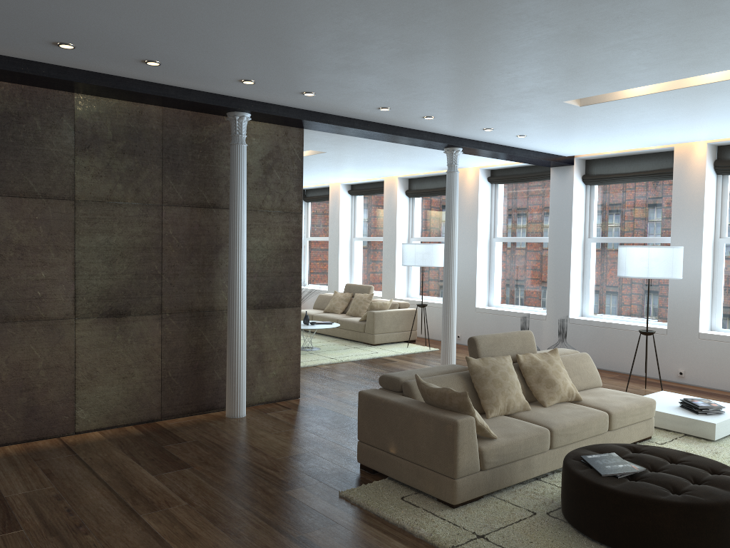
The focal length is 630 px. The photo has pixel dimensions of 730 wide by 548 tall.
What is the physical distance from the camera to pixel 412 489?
14.1ft

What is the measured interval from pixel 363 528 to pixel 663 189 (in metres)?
6.80

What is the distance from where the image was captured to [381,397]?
4519 mm

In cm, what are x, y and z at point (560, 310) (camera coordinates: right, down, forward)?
(290, 53, 936)

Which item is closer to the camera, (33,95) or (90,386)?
(33,95)

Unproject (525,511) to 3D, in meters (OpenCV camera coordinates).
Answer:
(1.01, 1.49, 3.96)

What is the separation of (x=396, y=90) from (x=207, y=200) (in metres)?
2.11

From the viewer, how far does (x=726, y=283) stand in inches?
311

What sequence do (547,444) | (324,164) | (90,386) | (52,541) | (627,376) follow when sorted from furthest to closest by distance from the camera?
(324,164) > (627,376) > (90,386) > (547,444) > (52,541)

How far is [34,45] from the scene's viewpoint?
14.2 feet

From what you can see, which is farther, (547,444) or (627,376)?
(627,376)

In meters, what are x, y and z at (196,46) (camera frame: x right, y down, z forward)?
(-1.15, -1.55, 4.31)

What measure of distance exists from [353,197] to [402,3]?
10286mm

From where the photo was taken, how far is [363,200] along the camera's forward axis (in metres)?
13.6

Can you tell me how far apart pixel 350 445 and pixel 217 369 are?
1715 millimetres

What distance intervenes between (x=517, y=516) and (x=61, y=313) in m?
3.94

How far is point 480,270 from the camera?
1068 cm

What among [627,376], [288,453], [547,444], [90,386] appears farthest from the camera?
[627,376]

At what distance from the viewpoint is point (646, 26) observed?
3.76m

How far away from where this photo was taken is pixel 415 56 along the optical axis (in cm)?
444

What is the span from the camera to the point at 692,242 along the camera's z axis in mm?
7872

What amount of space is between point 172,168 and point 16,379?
2.24 m

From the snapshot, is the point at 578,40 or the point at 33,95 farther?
the point at 33,95
